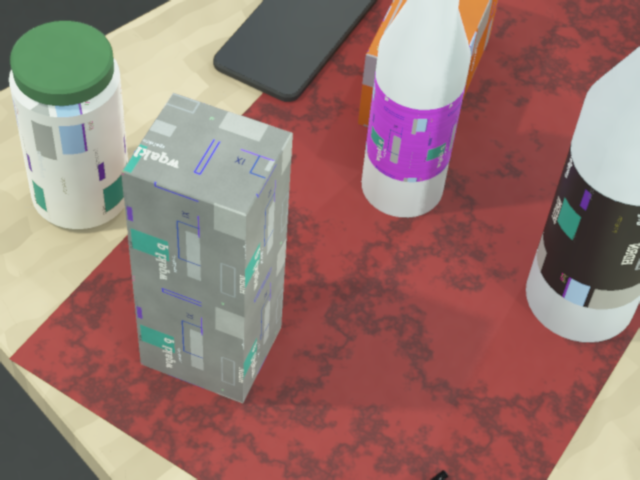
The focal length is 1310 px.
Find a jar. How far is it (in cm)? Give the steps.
Location: (70, 122)
Edges: (19, 130), (123, 119)
Apparent span = sqrt((123 - 19)^2 + (130 - 119)^2) = 105 px
Physical span ≈ 6.8 cm
Distance from the camera = focal length * physical span / apparent span = 1310 * 6.8 / 105 = 84.8 cm
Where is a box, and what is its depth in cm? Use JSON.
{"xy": [208, 243], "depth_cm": 72.3}
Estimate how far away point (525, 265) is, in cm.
92.8
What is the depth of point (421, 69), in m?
0.832
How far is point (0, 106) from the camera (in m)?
0.990
